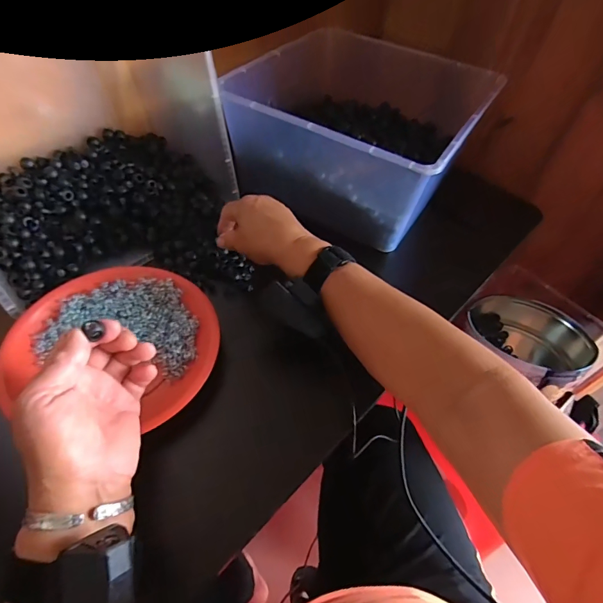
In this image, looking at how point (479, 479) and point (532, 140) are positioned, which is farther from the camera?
point (532, 140)

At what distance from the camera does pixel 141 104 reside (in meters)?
0.539

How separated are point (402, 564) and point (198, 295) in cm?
40.2

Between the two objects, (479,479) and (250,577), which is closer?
(479,479)

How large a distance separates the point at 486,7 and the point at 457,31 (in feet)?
0.155

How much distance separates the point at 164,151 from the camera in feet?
1.792

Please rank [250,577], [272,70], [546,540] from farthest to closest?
[250,577], [272,70], [546,540]

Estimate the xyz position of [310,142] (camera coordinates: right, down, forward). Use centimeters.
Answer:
(1.1, -19.2, 47.8)

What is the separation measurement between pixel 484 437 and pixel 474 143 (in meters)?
0.545

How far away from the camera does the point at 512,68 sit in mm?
569

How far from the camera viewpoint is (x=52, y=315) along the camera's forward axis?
1.338 ft

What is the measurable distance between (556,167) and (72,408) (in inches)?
29.31

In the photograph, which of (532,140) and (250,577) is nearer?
(532,140)

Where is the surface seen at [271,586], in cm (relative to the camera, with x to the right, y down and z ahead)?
(-6.5, 62.5, 87.0)

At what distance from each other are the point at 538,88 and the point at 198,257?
1.732 ft

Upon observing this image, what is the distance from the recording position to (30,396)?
244 millimetres

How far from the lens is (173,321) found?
0.417 m

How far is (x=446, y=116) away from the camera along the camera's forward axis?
2.058 feet

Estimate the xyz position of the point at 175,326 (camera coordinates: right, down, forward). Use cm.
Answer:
(-13.0, 2.6, 41.1)

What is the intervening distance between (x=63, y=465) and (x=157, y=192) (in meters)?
0.371

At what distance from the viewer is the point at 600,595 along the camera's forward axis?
18.0 cm

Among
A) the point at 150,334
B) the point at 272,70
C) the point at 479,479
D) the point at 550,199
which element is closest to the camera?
the point at 479,479

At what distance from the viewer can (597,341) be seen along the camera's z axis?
0.670 m
